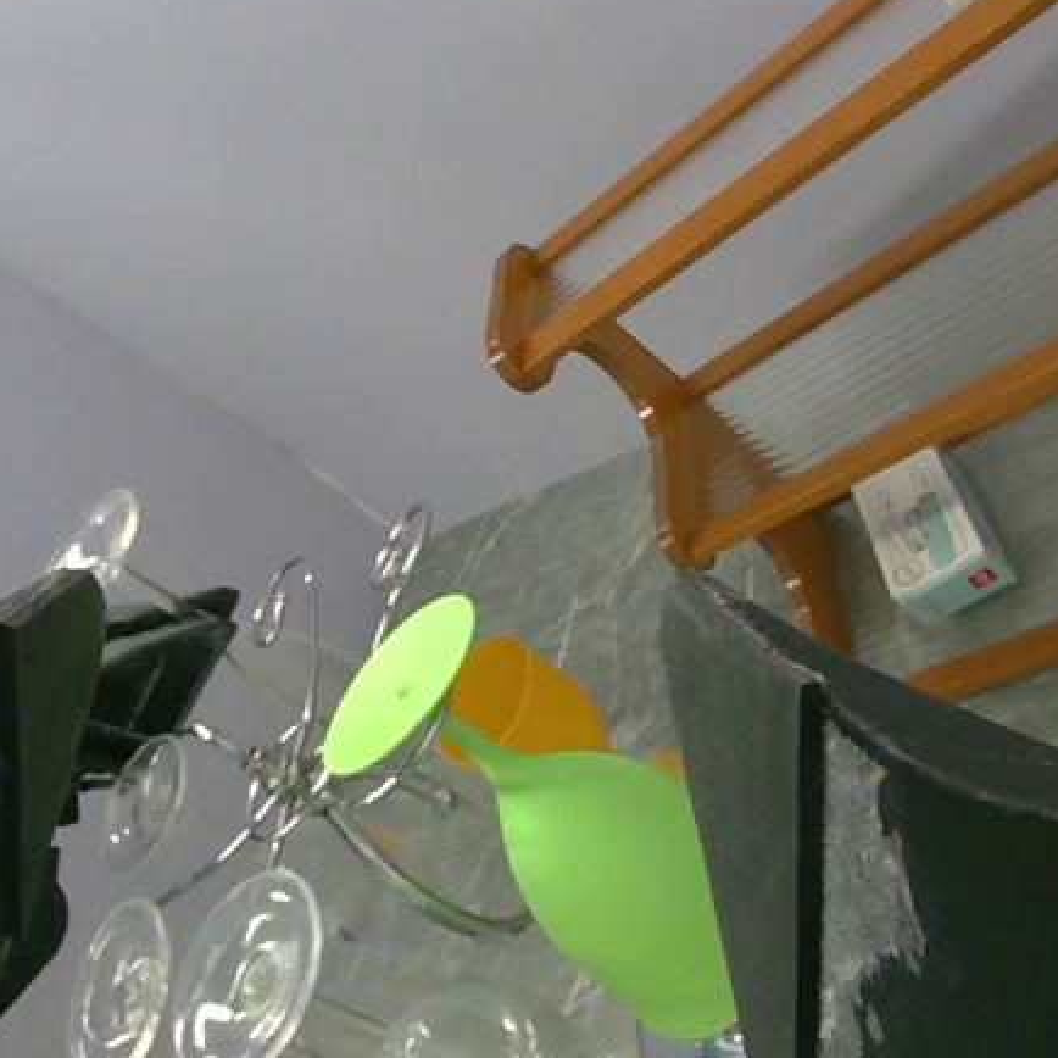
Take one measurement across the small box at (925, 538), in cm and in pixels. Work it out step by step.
True span ≈ 6.0 cm
Endpoints: (878, 562), (978, 512)
Apparent span = √((978 − 878)² + (562 − 512)²) = 112 px
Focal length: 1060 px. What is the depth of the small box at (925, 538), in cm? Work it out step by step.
Depth = focal length × true span ÷ apparent span = 1060 × 6.0 ÷ 112 = 56.8 cm
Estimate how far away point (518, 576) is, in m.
0.996
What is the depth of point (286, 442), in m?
1.131
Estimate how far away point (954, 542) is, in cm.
57.6
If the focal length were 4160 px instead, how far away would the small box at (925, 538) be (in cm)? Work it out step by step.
Depth = focal length × true span ÷ apparent span = 4160 × 6.0 ÷ 112 = 222.9 cm
